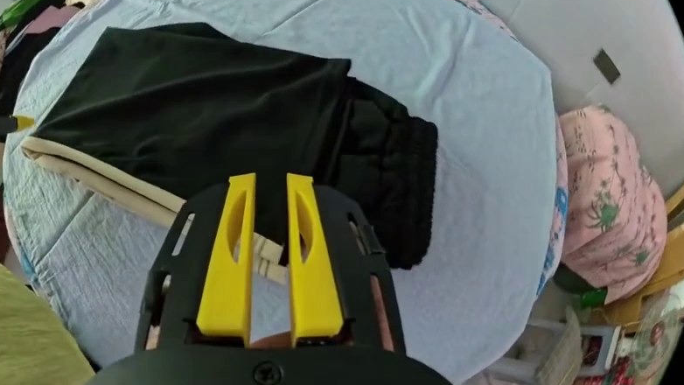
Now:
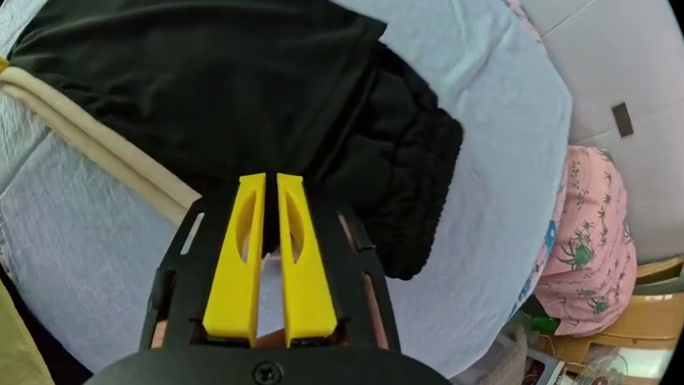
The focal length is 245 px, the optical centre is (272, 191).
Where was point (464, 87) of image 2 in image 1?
[437, 93]
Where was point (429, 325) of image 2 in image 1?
[457, 310]
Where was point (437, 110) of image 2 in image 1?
[410, 118]
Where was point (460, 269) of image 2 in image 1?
[474, 252]
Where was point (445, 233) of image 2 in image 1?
[450, 222]
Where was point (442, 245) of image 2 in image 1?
[449, 234]
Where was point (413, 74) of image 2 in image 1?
[382, 96]
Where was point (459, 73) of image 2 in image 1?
[430, 82]
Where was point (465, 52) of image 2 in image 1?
[431, 62]
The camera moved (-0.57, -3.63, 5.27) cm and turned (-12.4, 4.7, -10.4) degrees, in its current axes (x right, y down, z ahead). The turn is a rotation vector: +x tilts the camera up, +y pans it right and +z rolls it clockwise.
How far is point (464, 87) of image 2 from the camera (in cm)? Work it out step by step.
Match in image 1: (437, 93)
Lens distortion: too large to triangulate
Depth by eye ≈ 33.0 cm
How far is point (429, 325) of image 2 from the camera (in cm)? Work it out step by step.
Match in image 1: (457, 310)
Lens distortion: too large to triangulate
Depth by eye ≈ 27.4 cm
